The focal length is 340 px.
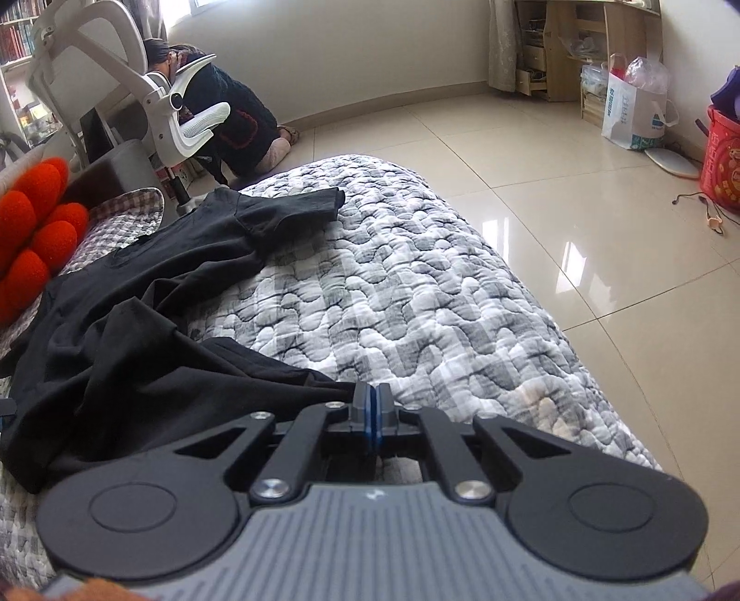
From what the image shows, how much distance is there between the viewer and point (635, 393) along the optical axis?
46.4 cm

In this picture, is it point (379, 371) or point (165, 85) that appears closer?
point (379, 371)

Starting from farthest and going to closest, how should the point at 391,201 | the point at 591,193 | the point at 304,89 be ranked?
the point at 304,89 → the point at 591,193 → the point at 391,201

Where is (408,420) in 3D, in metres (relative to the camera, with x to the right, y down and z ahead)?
(0.011, 0.033, 0.097)

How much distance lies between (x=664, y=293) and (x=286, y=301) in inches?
31.95

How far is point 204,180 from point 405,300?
176.0 centimetres

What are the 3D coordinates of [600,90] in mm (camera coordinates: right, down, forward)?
(1059, -1008, 1093)

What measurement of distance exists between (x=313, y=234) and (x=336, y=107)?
1946mm

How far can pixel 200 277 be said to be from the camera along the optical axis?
0.231 metres

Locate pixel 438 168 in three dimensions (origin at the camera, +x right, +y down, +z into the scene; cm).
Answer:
(24.0, -50.3, 116.3)

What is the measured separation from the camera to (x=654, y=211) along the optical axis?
2.527 feet

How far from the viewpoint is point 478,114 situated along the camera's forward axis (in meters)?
1.539

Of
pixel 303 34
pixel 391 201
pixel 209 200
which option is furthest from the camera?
pixel 303 34

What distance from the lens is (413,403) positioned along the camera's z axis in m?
0.155

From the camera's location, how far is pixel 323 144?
1605 mm

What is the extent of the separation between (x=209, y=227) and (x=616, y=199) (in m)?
1.105

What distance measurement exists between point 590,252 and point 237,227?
798mm

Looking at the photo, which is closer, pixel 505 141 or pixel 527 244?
pixel 527 244

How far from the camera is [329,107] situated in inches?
72.28

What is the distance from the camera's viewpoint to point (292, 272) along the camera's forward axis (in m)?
0.242

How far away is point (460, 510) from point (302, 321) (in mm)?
167

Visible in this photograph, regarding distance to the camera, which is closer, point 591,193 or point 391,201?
point 391,201

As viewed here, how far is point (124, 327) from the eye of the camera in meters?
0.160
